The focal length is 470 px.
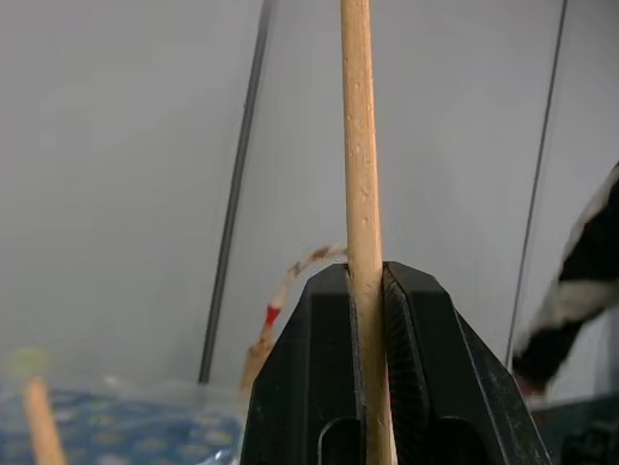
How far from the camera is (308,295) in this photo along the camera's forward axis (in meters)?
0.078

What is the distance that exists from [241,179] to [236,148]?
6.3cm

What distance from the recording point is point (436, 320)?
7.1 cm

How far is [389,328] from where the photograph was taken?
0.079 metres

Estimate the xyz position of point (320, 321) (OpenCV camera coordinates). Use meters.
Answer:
(0.002, 0.014, 0.072)

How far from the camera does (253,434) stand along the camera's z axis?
2.36 inches

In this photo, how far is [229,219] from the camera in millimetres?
957

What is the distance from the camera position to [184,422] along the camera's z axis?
433 mm

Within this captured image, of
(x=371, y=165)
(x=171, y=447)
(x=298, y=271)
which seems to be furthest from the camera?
(x=298, y=271)

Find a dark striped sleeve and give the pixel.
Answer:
(616, 240)

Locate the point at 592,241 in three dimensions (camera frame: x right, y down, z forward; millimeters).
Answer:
(498, 16, 819)

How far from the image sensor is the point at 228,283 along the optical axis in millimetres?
976

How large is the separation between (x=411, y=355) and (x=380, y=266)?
0.027 m

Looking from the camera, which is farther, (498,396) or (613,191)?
(613,191)

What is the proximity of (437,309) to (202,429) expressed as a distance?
16.28 inches

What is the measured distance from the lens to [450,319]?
71 mm

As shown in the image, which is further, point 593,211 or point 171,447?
point 593,211

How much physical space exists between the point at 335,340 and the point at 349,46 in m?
0.063
